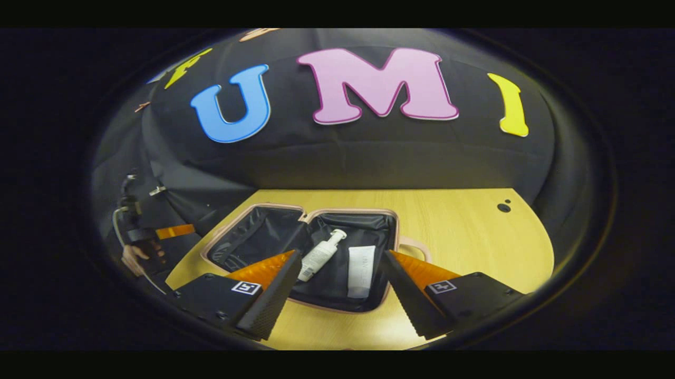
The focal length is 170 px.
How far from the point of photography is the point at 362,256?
1.099 feet

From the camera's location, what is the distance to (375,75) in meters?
0.29

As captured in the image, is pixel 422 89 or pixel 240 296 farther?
pixel 422 89

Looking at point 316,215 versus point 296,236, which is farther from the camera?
point 316,215

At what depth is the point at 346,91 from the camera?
0.33 m

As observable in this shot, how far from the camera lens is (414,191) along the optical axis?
53.4 cm

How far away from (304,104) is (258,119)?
14.6 centimetres

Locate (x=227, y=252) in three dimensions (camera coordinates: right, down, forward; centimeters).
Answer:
(-27.6, 16.7, 33.0)

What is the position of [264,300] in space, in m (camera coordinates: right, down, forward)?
(-0.039, 0.064, 0.066)

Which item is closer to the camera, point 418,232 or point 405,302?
point 405,302

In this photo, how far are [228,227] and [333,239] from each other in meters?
0.30

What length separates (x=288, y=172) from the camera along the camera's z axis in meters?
0.55

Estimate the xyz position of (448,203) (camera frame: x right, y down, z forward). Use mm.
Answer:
(344, 36, 445)

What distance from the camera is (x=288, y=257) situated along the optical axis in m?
0.13

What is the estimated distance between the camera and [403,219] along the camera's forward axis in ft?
1.42

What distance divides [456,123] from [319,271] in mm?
524

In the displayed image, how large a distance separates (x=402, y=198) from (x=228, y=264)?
1.756 ft

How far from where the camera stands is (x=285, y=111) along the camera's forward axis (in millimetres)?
380

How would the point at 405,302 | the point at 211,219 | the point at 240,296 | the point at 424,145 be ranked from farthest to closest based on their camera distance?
the point at 211,219 > the point at 424,145 > the point at 405,302 > the point at 240,296

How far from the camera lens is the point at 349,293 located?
0.846ft

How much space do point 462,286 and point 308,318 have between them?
29.2 cm

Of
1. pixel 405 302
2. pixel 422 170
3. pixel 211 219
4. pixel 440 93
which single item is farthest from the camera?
pixel 211 219

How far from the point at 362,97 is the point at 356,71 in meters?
0.08
